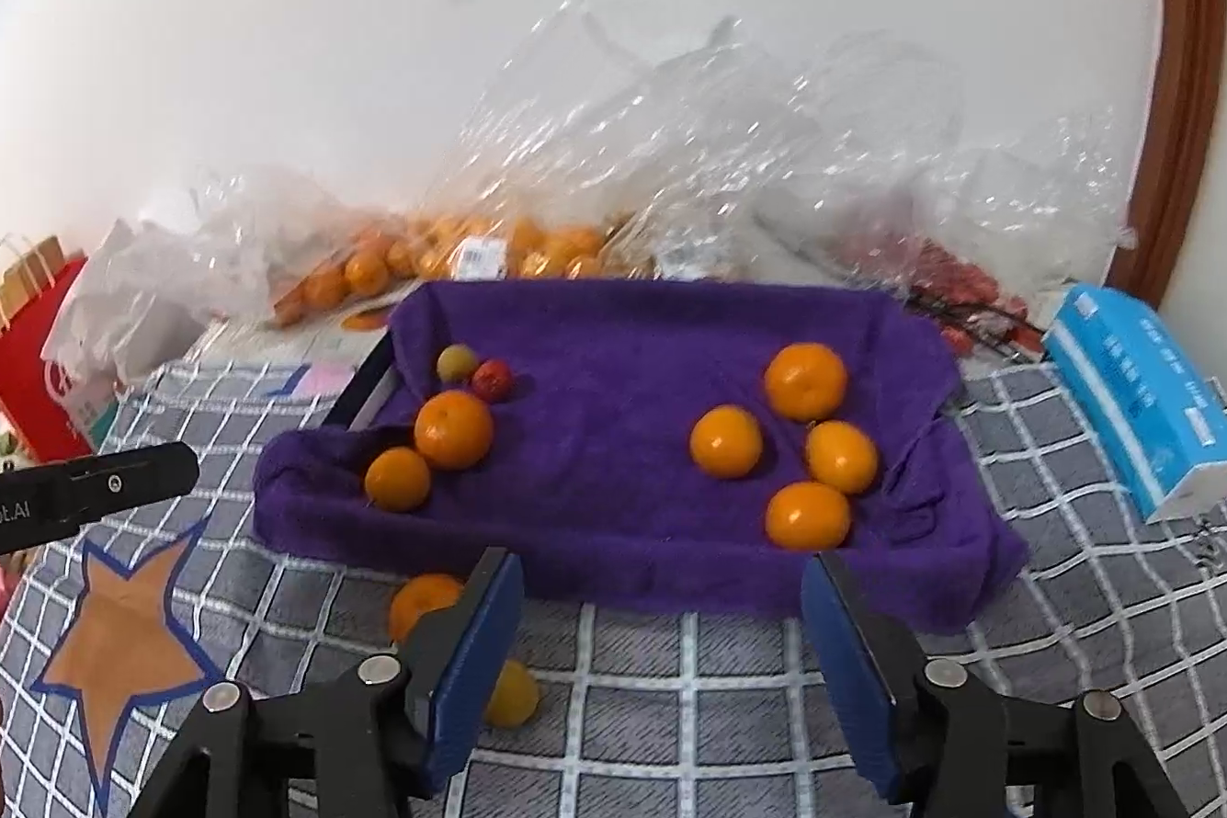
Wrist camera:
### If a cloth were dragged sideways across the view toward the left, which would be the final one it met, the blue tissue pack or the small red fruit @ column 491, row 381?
the small red fruit

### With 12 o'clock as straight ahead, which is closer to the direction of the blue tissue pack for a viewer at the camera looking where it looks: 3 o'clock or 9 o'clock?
3 o'clock

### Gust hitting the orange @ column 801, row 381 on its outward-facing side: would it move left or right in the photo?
left

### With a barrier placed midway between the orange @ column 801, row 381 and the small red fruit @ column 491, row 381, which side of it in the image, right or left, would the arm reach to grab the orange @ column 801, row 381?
right

